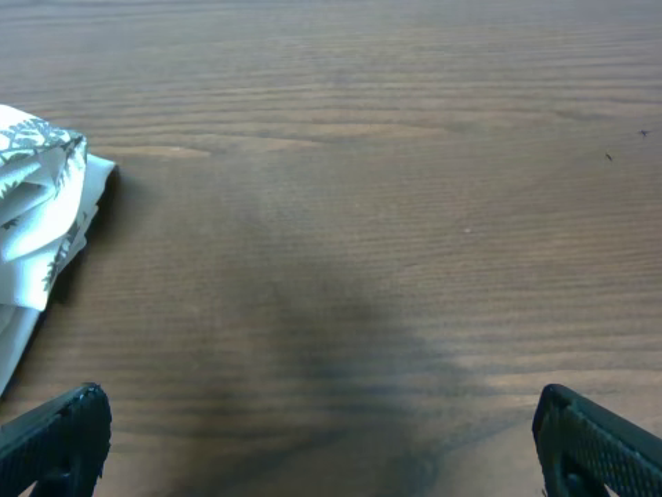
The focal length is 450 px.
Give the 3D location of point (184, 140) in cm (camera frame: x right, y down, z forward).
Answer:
(-10.0, -7.4, 30.1)

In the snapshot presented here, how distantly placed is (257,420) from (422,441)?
0.07 meters

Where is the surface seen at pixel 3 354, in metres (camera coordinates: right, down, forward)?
(-0.145, 0.047, 0.191)

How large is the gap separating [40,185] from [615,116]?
34.9 cm

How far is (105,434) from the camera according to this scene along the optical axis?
0.308 ft

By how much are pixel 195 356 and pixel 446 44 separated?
312mm

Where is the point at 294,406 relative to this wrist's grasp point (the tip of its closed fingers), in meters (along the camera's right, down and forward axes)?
(-0.012, 0.036, 0.102)

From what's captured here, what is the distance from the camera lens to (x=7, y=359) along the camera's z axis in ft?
0.63

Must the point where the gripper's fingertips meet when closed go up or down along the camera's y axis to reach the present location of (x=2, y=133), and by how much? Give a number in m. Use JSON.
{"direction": "up", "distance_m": 0.077}

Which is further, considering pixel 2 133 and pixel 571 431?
pixel 2 133

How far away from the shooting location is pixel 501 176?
0.28m

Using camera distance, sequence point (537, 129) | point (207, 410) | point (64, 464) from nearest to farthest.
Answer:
point (64, 464) < point (207, 410) < point (537, 129)

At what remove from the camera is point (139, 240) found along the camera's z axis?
251 millimetres

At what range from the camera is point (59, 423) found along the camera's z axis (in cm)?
7.6

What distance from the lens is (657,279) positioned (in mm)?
237

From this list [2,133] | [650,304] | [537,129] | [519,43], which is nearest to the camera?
[2,133]

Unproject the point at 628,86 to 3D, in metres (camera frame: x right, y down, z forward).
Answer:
(0.218, -0.119, 0.334)

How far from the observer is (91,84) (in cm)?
33.9

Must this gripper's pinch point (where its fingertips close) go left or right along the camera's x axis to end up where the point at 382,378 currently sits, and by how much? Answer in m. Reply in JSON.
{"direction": "right", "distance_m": 0.028}

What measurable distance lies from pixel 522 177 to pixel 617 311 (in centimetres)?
9.6

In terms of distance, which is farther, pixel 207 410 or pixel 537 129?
pixel 537 129

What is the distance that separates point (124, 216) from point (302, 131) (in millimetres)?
127

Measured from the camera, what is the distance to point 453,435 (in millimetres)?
191

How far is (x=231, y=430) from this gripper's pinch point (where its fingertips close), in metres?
0.11

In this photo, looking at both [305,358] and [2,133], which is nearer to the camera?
[2,133]

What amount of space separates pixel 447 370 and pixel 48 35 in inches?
16.87

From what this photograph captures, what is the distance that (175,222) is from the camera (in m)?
0.26
